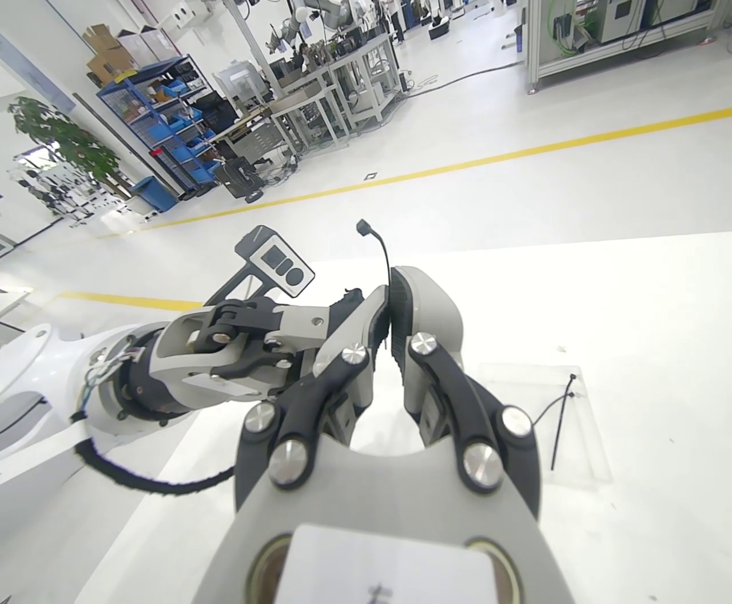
lens-to-point <162, 245> distance	3.4 m
estimated depth of point <302, 191>	2.9 m
point <330, 191>/point <229, 81> farther from lens	point <229, 81>
true distance point <162, 245> to point <330, 191>	2.5 m
point <300, 193> z distance from camera	2.9 m
point <110, 269> observed depth	3.4 m
